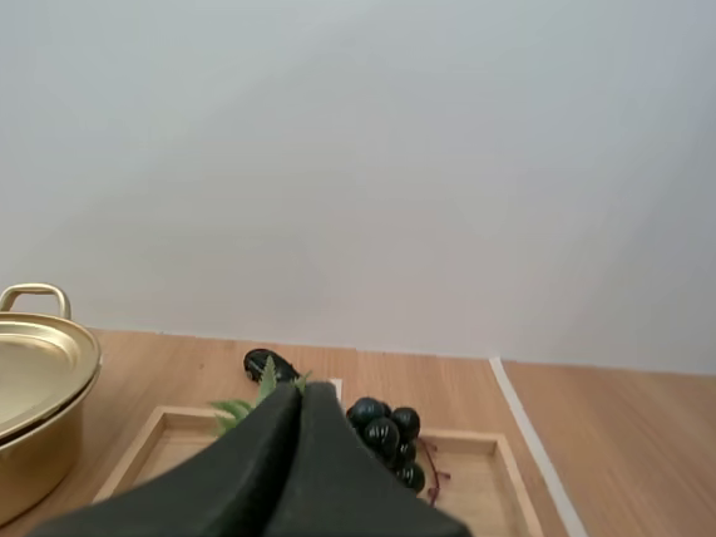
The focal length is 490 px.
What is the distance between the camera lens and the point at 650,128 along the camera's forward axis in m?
0.430

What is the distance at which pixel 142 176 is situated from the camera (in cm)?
45.6

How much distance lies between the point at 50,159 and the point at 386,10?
334mm

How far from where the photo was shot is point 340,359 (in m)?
0.506

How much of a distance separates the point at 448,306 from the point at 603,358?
0.586ft

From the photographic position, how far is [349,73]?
41.9 centimetres

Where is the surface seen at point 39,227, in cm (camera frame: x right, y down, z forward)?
(-31.3, -4.0, 47.7)

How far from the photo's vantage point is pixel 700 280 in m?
0.481

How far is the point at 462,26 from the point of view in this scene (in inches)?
15.90

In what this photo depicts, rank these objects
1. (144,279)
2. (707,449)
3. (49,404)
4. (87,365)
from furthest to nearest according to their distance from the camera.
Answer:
(144,279)
(707,449)
(87,365)
(49,404)

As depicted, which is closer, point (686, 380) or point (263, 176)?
point (263, 176)

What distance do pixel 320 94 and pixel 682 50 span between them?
0.309 metres

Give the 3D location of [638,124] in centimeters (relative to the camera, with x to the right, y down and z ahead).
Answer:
(24.9, -12.8, 42.9)

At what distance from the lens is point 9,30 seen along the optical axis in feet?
1.349

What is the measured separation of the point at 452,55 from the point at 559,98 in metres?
0.102

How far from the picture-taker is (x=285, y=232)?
0.473 m

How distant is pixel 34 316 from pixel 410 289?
1.067 ft

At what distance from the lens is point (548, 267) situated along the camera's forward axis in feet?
1.574

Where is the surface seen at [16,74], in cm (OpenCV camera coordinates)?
(-29.8, -16.9, 42.4)

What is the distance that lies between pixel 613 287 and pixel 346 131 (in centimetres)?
30.6

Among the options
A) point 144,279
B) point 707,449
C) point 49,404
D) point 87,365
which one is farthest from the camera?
point 144,279

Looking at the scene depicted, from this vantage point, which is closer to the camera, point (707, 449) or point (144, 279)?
point (707, 449)

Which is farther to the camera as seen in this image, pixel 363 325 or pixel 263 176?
pixel 363 325
